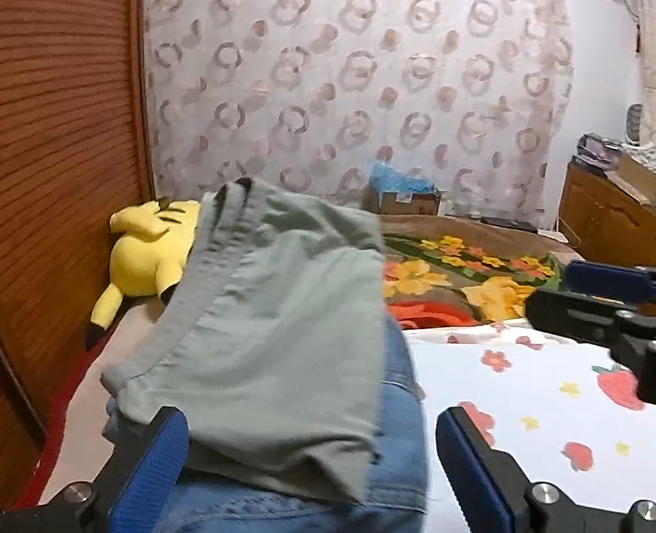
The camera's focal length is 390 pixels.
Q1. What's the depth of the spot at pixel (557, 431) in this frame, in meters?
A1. Around 0.299 meters.

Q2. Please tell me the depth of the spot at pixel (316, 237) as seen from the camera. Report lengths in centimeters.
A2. It's about 28.1 centimeters away.

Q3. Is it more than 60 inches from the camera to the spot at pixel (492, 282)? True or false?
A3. False

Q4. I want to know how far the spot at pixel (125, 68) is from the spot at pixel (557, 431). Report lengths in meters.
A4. Somewhere around 1.176 meters.

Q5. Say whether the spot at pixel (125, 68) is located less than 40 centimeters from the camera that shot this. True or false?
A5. False

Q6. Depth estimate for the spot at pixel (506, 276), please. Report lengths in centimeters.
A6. Looks like 110.8 centimeters.

